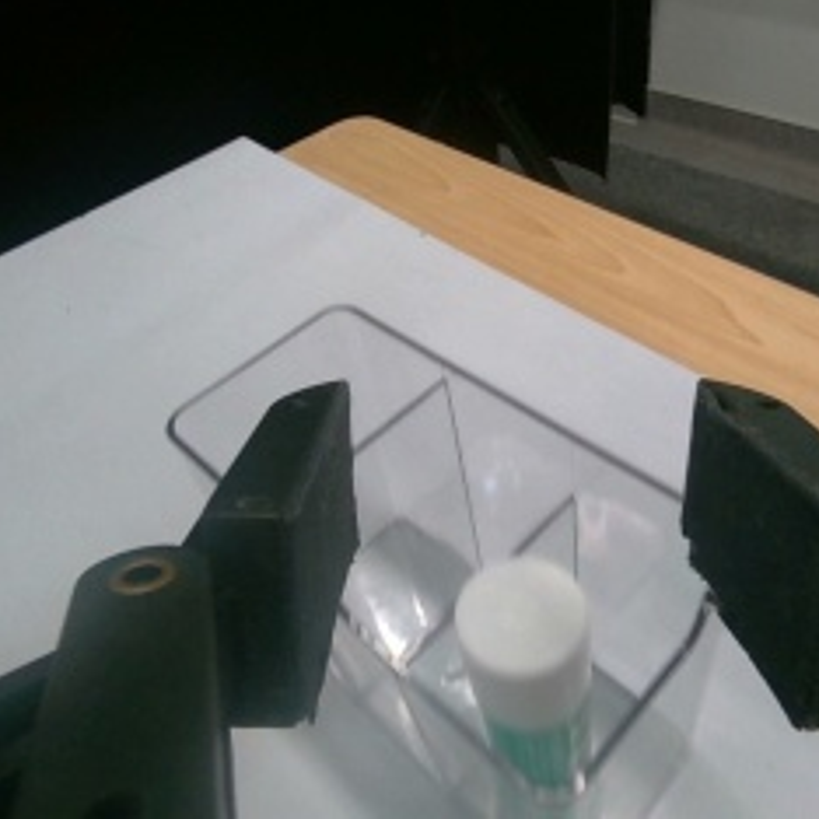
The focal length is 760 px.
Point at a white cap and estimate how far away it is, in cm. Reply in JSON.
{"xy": [519, 607], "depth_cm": 14.4}
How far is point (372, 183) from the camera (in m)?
0.50
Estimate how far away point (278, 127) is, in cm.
109.3
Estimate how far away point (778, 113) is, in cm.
156.2
